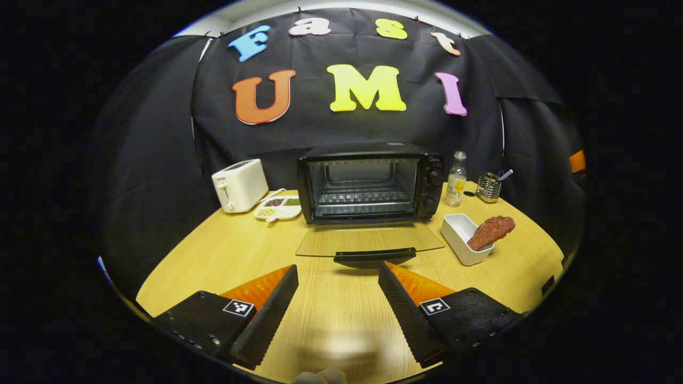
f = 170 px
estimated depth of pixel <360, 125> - 64 centimetres
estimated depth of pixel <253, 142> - 66 centimetres
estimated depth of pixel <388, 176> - 58 centimetres
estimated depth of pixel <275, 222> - 46 centimetres
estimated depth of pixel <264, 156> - 68 centimetres
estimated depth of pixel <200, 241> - 36 centimetres
